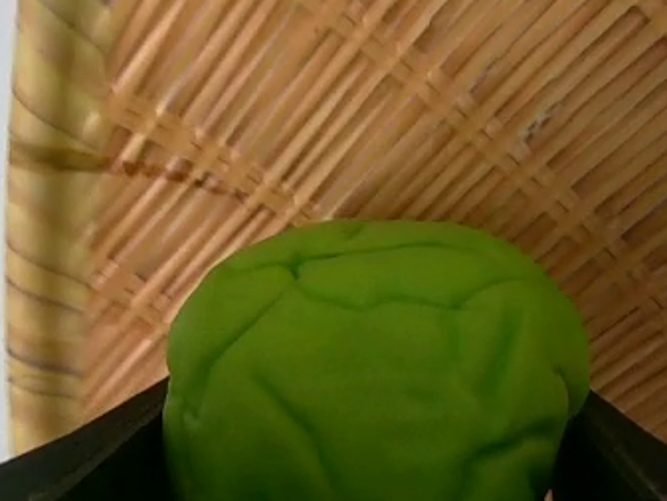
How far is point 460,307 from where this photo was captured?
0.342ft

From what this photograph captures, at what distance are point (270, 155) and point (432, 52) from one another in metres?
0.04

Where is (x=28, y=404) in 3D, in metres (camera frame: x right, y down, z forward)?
(-0.064, 0.033, 0.169)

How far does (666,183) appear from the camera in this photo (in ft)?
0.42

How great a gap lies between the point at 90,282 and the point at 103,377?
0.02 metres

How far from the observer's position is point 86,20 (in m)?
0.14

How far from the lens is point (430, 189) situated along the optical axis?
143 millimetres

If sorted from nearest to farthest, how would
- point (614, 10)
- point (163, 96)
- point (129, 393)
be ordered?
1. point (614, 10)
2. point (163, 96)
3. point (129, 393)

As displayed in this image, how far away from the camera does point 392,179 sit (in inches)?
5.66

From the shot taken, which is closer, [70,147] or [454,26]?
[454,26]

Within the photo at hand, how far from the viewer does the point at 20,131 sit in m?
0.15

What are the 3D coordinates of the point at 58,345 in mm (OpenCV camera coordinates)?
(-58, 20, 168)

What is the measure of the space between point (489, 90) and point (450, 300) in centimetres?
4.3

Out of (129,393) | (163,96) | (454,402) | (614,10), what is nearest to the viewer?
(454,402)

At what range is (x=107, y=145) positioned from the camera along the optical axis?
153 millimetres

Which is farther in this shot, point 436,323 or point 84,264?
point 84,264

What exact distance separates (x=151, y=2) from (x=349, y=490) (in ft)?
0.30

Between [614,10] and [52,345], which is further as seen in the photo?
[52,345]

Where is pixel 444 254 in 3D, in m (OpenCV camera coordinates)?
(0.016, 0.001, 0.112)

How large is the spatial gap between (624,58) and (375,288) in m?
0.06

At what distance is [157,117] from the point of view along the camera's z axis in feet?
0.49

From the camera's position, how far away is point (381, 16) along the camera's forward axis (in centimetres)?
13.1
